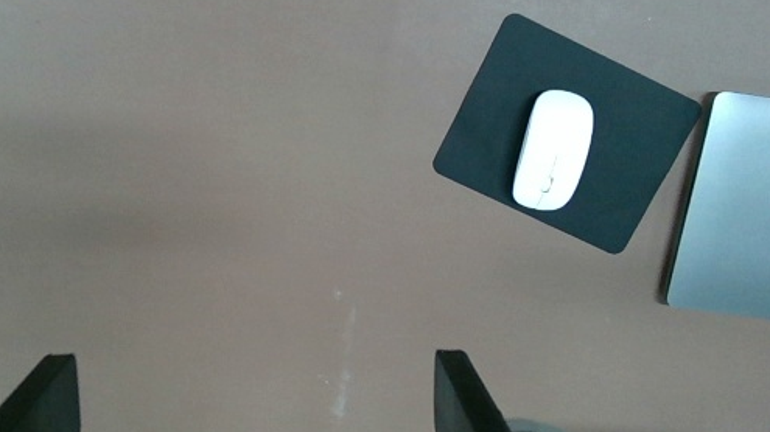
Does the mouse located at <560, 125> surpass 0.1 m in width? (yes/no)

No.

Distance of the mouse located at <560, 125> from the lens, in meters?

~0.534 m.

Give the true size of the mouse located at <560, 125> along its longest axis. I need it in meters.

~0.112 m.

